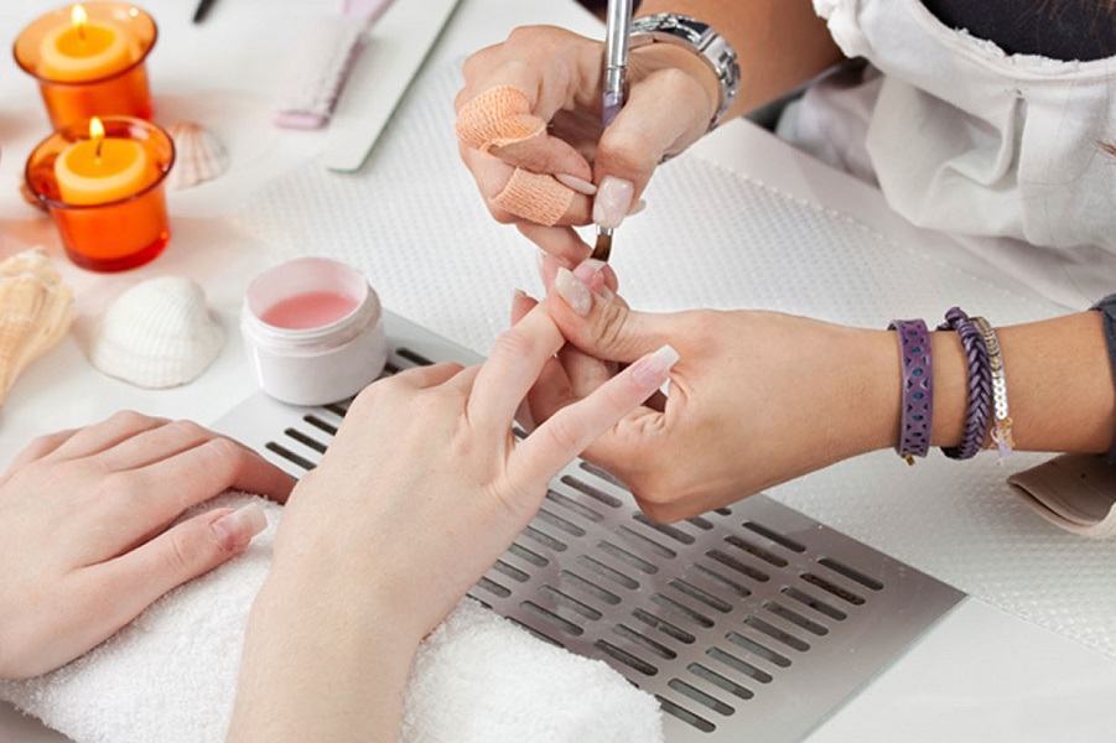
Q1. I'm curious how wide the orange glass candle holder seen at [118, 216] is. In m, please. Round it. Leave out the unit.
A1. 0.06

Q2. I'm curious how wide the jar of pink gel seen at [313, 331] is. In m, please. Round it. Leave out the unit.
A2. 0.06

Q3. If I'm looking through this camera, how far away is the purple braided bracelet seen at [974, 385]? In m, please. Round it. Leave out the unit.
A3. 0.91

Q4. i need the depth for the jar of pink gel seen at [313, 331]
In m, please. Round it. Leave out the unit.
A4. 0.97

